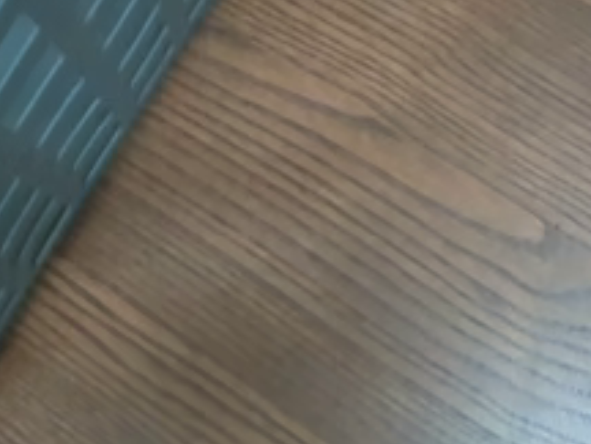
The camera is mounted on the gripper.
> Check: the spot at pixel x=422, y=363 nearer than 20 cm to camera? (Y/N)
N.
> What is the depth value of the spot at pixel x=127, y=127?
36.4 cm.
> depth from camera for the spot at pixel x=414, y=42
39.0 cm.
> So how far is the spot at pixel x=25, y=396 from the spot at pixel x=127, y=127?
12.3 cm.
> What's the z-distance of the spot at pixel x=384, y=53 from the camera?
39.0 cm.
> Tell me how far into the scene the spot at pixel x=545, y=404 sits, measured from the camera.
35.9 cm.
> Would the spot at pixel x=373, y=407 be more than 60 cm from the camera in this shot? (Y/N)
N.
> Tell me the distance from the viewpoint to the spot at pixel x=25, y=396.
37.5 cm.
